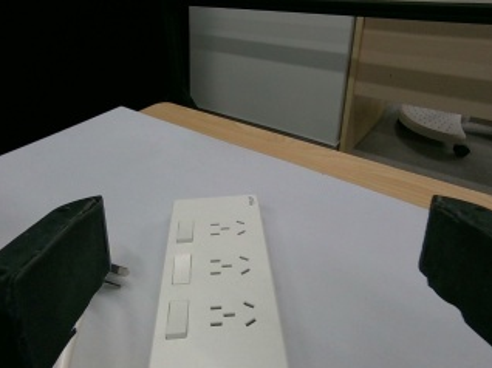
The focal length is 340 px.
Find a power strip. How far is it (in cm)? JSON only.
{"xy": [217, 322], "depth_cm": 22.7}
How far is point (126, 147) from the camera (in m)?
0.489
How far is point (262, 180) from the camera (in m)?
0.406
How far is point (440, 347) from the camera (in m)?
0.230
